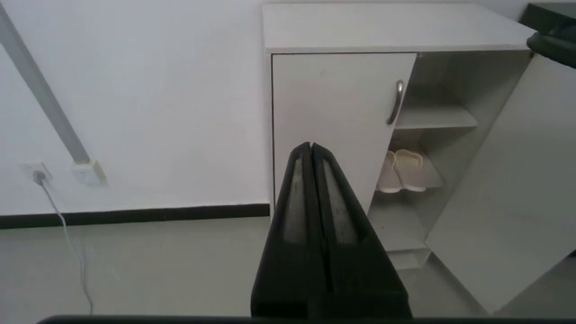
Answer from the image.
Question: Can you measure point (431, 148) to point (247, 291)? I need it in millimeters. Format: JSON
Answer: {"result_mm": 725}

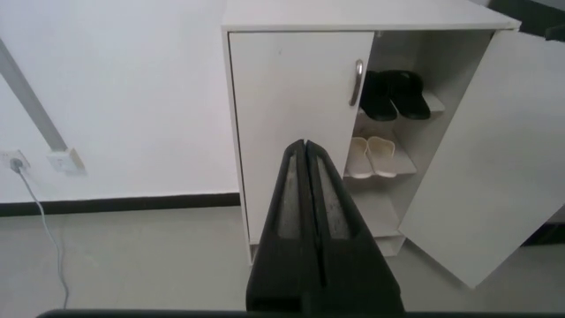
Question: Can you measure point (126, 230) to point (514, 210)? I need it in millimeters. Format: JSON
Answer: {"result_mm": 1128}

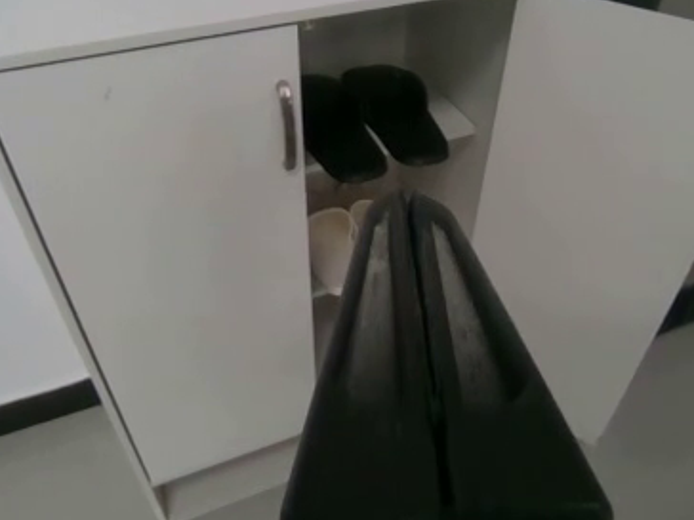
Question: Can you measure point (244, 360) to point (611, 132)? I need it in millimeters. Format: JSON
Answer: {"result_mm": 462}

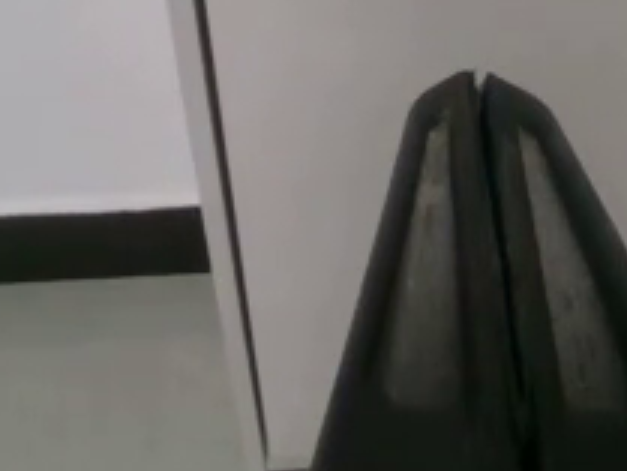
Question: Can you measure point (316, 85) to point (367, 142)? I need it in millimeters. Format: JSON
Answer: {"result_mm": 31}

